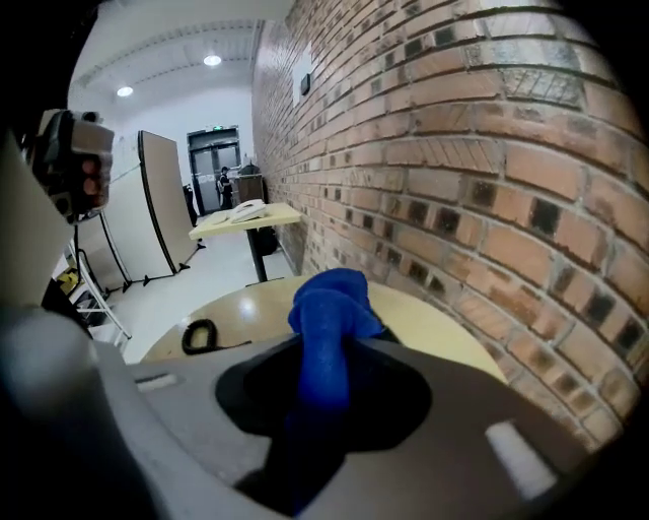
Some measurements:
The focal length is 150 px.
- Estimate how far the point at (309, 170) lies from the point at (272, 287) in the physical scene. Report lengths in mm. A rough figure will do. Tell me briefly.
- Estimated: 638 millimeters.
- Checking: how far is the point at (399, 246) from my camera right now, in mm? A rough figure will do. Tell me briefly.
- It's about 348 millimeters away.
- Can you tell me which is farther away, the point at (272, 287) or the point at (270, 231)? Tell me briefly.
- The point at (270, 231).
- Tell me the distance between the camera and the point at (309, 170). Report lengths in mm. A rough figure will do. Tell me briefly.
- Close to 710 millimeters.
